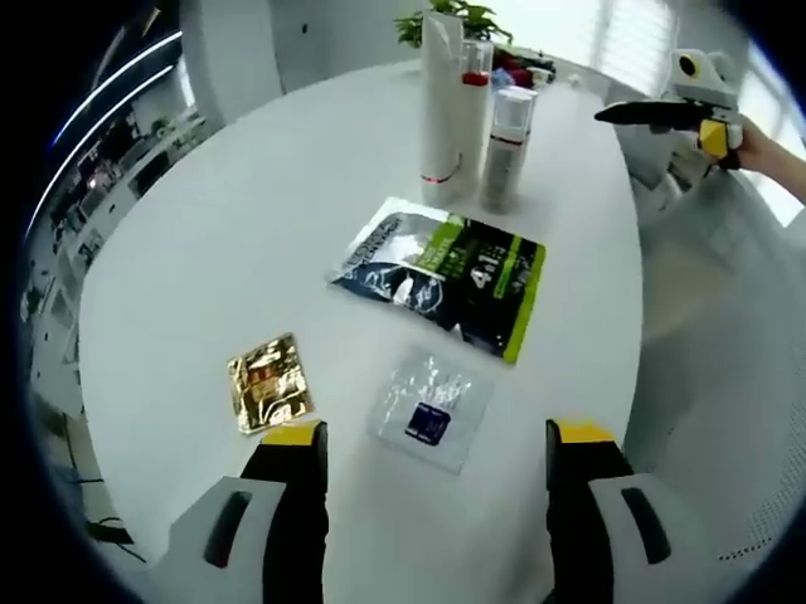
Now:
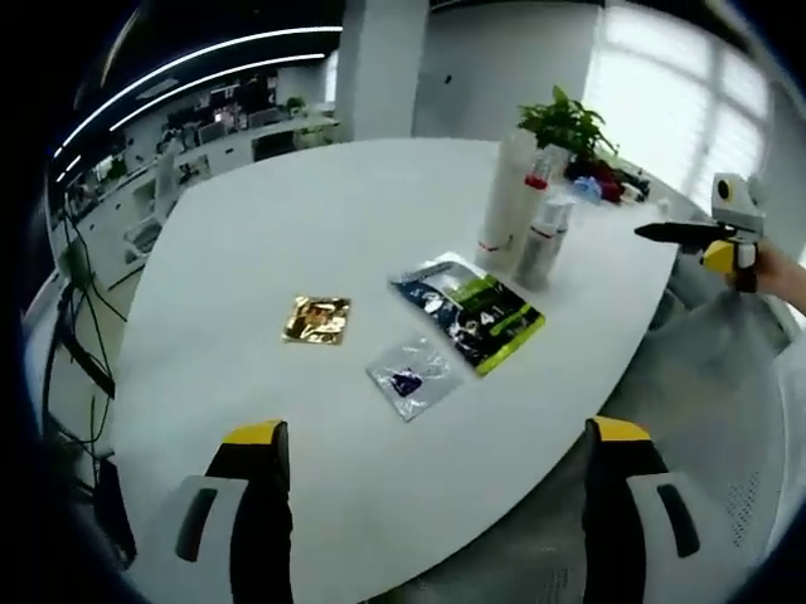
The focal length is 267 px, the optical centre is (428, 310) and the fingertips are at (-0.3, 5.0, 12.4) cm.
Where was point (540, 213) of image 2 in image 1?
[499, 115]
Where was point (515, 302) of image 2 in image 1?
[501, 239]
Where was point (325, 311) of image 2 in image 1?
[270, 369]
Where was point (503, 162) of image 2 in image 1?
[432, 64]
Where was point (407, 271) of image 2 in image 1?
[345, 255]
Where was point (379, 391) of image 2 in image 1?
[402, 454]
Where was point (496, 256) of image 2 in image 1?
[450, 185]
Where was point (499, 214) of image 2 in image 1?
[442, 131]
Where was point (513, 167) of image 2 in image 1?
[444, 67]
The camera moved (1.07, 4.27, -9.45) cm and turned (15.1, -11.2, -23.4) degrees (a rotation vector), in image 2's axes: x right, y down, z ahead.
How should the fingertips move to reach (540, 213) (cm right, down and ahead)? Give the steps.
In image 1: (499, 115)
Lens distortion: too large to triangulate
Estimated depth: about 26.7 cm
Right of the camera: about 12.6 cm
Down from the camera: about -10.9 cm
Offset = (right, down, depth) - fingertips = (12.6, -10.9, 26.7) - (-0.3, 5.0, 12.4) = (12.9, -15.9, 14.3) cm
Between the fingers? no
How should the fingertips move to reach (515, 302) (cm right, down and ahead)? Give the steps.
In image 1: (501, 239)
Lens distortion: small
With the camera's turn undone = (501, 239) rotated by (-15.1, 11.2, 23.4) degrees = (568, 354)
Disparity in x = 568 - 515 = 53 px
Pixels from centre = 568 - 428 = 140 px
Depth = (focal length * move right - pixels from centre * move ahead) / disparity = (267 * 1.07 - 140 * (-9.45)) / 53 = (285.69 - (-1323)) / 53 = 1608.69 / 53 = 30.4 cm
Right of the camera: about 10.3 cm
Down from the camera: about -0.9 cm
Offset = (right, down, depth) - fingertips = (10.3, -0.9, 30.4) - (-0.3, 5.0, 12.4) = (10.6, -5.9, 18.0) cm
Between the fingers? no
